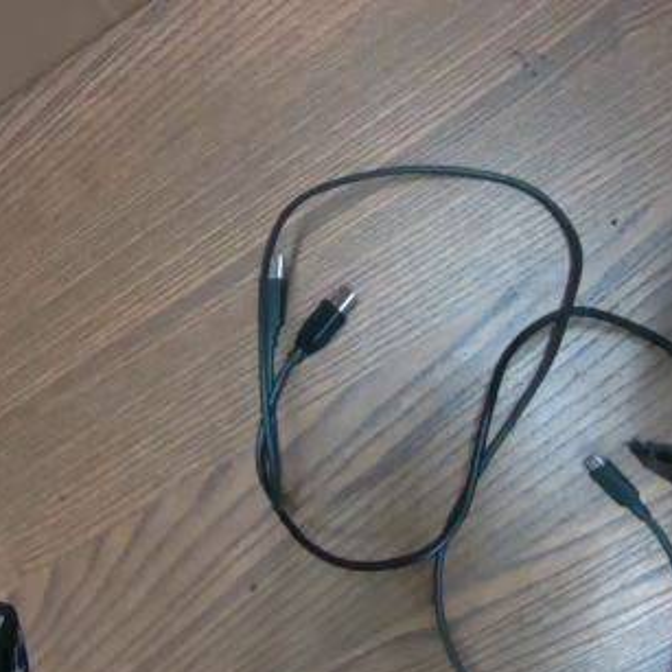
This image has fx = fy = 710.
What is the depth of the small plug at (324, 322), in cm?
38.2
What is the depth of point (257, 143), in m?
0.396
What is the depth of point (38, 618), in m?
0.396
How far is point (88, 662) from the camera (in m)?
0.391
